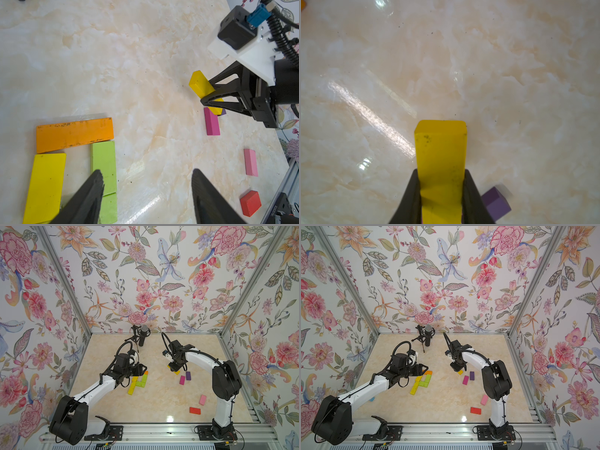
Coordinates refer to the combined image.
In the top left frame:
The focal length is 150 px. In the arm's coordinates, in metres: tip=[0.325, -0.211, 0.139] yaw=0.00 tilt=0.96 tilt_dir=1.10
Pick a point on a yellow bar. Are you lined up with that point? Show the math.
Yellow bar: pixel (45, 186)
Going straight down, the gripper lands at: (99, 165)
Gap right in the image ≈ -0.054 m
Gap up in the image ≈ -0.017 m
Image right, in the arm's axes = (cos(yaw), sin(yaw)) = (cos(0.00), sin(0.00)) = (1.000, 0.000)
Image up, in the arm's axes = (-sin(yaw), cos(yaw)) = (0.000, 1.000)
Move = gap right × image right + gap up × image up = -0.054 × (1.000, 0.000) + (-0.017) × (0.000, 1.000) = (-0.054, -0.017) m
Goal = tip + move = (0.325, -0.211) + (-0.054, -0.017) = (0.271, -0.228) m
Length of the move = √((-0.054)² + (-0.017)²) = 0.057 m
Lined up (within 0.02 m)? 0.057 ≥ 0.02, so no
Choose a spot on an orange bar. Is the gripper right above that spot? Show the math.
Orange bar: pixel (74, 134)
Going straight down, the gripper lands at: (99, 165)
Gap right in the image ≈ -0.035 m
Gap up in the image ≈ 0.034 m
Image right, in the arm's axes = (cos(yaw), sin(yaw)) = (cos(0.00), sin(0.00)) = (1.000, 0.000)
Image up, in the arm's axes = (-sin(yaw), cos(yaw)) = (0.000, 1.000)
Move = gap right × image right + gap up × image up = -0.035 × (1.000, 0.000) + 0.034 × (0.000, 1.000) = (-0.035, 0.034) m
Goal = tip + move = (0.325, -0.211) + (-0.035, 0.034) = (0.290, -0.177) m
Length of the move = √((-0.035)² + 0.034²) = 0.049 m
Lined up (within 0.02 m)? 0.049 ≥ 0.02, so no
